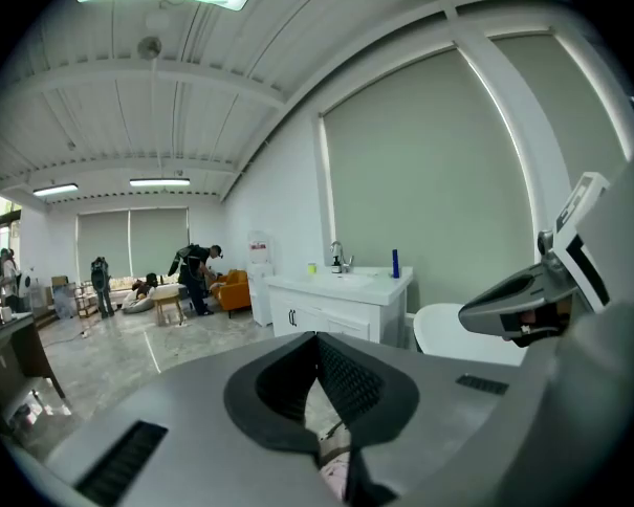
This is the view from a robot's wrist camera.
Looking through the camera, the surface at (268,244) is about 2.238 metres away.
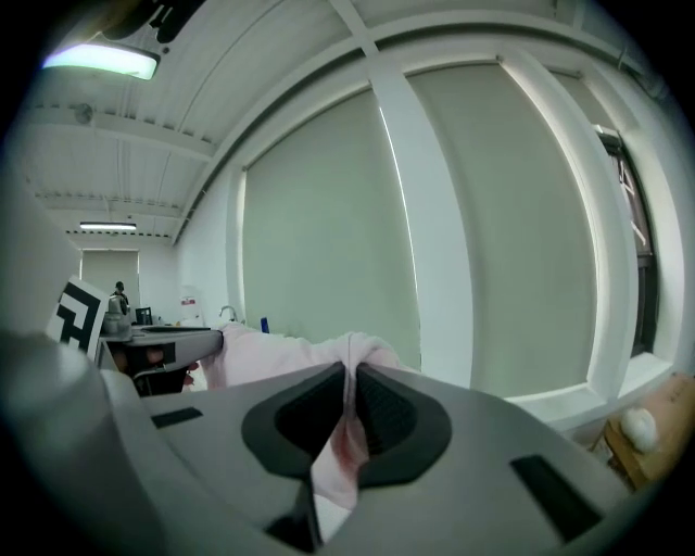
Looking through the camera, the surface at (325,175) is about 1.009 metres away.
